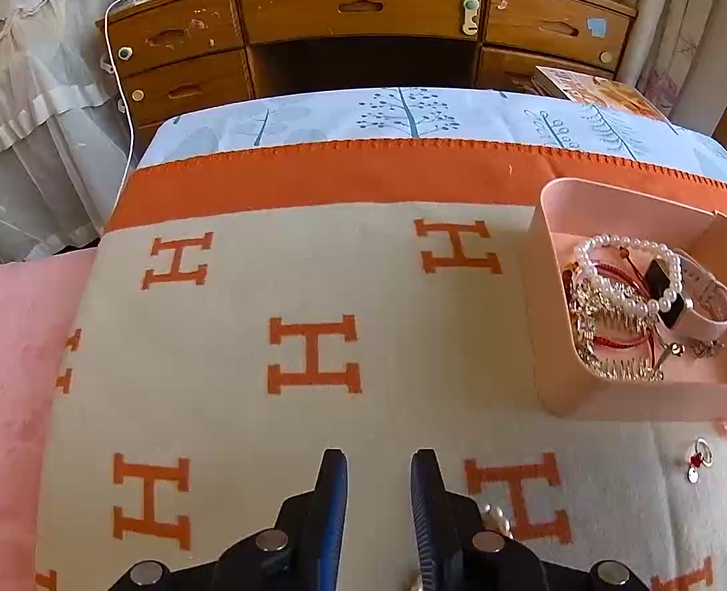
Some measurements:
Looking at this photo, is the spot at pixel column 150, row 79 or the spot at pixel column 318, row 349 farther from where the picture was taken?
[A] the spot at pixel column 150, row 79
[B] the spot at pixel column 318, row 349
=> [A] the spot at pixel column 150, row 79
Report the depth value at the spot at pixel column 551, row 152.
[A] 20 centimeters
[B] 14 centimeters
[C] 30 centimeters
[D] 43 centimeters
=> [C] 30 centimeters
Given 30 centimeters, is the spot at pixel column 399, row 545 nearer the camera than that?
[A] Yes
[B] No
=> [A] Yes
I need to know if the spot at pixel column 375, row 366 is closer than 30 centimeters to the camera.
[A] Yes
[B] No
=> [A] Yes
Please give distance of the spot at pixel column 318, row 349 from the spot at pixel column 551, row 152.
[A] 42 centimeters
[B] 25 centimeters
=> [B] 25 centimeters
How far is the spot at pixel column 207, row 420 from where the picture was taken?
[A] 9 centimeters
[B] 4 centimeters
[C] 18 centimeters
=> [C] 18 centimeters
